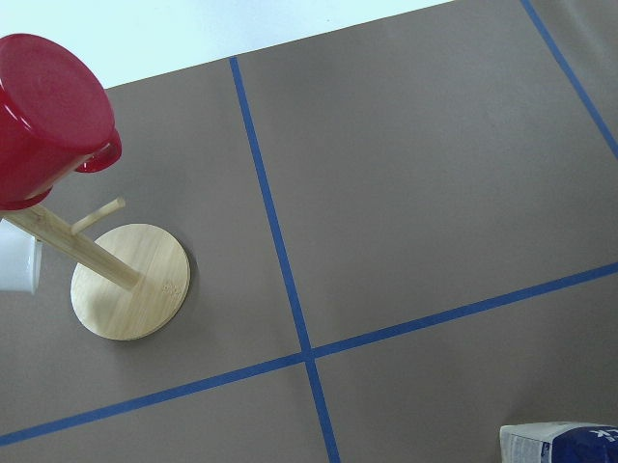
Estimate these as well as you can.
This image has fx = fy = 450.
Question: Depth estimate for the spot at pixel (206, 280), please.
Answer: 0.479 meters.

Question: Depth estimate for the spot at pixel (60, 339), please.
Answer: 0.466 meters.

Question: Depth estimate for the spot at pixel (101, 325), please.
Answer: 0.457 meters.

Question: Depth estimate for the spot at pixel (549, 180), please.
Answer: 0.494 meters.

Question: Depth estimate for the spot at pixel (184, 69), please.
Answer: 0.583 meters.

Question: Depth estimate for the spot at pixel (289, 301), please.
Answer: 0.465 meters.

